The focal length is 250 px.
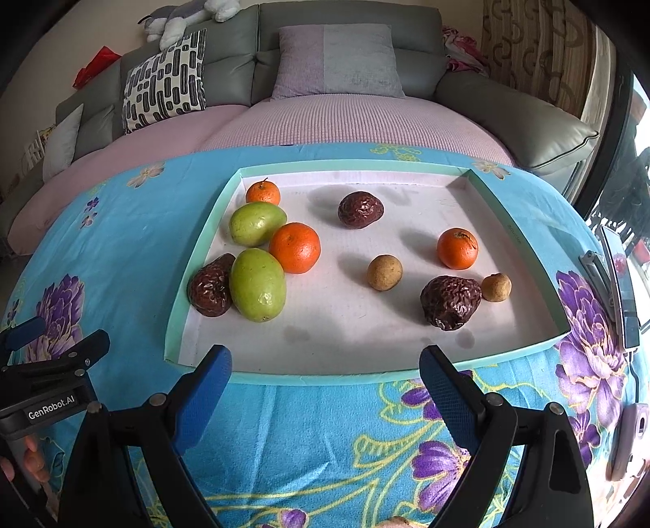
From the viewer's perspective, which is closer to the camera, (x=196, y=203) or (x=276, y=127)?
(x=196, y=203)

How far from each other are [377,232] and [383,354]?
0.112m

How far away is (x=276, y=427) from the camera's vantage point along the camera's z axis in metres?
0.122

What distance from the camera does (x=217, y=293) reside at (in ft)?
0.502

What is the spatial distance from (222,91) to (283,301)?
0.952 metres

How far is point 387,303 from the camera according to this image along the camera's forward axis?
170 millimetres

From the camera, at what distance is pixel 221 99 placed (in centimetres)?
69.4

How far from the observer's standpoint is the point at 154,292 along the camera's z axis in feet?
0.599

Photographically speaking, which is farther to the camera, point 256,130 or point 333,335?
point 256,130

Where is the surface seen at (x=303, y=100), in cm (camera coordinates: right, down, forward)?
(-5.4, -47.6, 53.6)

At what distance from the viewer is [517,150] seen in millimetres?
376

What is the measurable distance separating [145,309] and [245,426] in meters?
0.132

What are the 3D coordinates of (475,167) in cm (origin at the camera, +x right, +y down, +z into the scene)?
(23.8, -17.5, 30.8)

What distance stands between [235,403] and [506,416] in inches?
5.45

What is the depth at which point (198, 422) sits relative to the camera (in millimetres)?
68

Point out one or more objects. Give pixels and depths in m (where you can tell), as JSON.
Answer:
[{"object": "shallow teal-rimmed tray", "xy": [202, 243], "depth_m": 0.185}, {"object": "stand", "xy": [600, 283]}, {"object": "grey sofa", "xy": [352, 14]}]

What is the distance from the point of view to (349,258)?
0.647 feet

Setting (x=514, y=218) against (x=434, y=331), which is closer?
(x=434, y=331)
